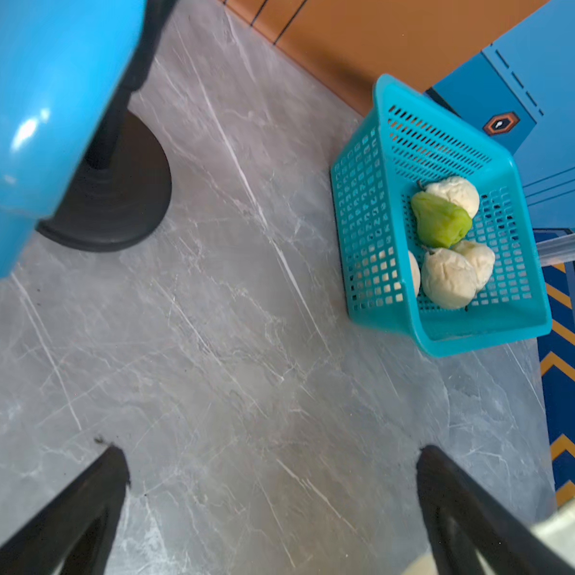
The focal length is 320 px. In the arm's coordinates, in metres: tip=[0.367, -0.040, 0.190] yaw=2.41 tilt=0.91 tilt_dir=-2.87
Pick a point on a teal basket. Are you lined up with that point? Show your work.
Teal basket: at (472, 343)
Where the gripper would land if lowered straight down: (135, 411)
Error right in the image ≈ 0.299 m
Error up in the image ≈ 0.053 m
Image right, in the arm's axes = (cos(yaw), sin(yaw)) = (cos(2.41), sin(2.41)) = (-0.744, 0.668)
Image up, in the arm's axes = (-sin(yaw), cos(yaw)) = (-0.668, -0.744)
Move = error right × image right + error up × image up = 0.299 × (-0.744, 0.668) + 0.053 × (-0.668, -0.744) = (-0.258, 0.160) m
Target = tip + move = (0.367, -0.040) + (-0.258, 0.160) = (0.109, 0.120) m
Distance to move = √((-0.258)² + 0.160²) = 0.304 m
Lined up (within 0.02 m)? 0.304 ≥ 0.02, so no
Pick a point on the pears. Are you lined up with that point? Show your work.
Pears: at (448, 280)
Where the gripper would land if lowered straight down: (135, 411)
Error right in the image ≈ 0.369 m
Error up in the image ≈ 0.139 m
Image right, in the arm's axes = (cos(yaw), sin(yaw)) = (cos(2.41), sin(2.41)) = (-0.744, 0.668)
Image up, in the arm's axes = (-sin(yaw), cos(yaw)) = (-0.668, -0.744)
Move = error right × image right + error up × image up = 0.369 × (-0.744, 0.668) + 0.139 × (-0.668, -0.744) = (-0.367, 0.143) m
Target = tip + move = (0.367, -0.040) + (-0.367, 0.143) = (0.000, 0.103) m
Distance to move = √((-0.367)² + 0.143²) = 0.394 m
Lined up (within 0.02 m)? 0.394 ≥ 0.02, so no
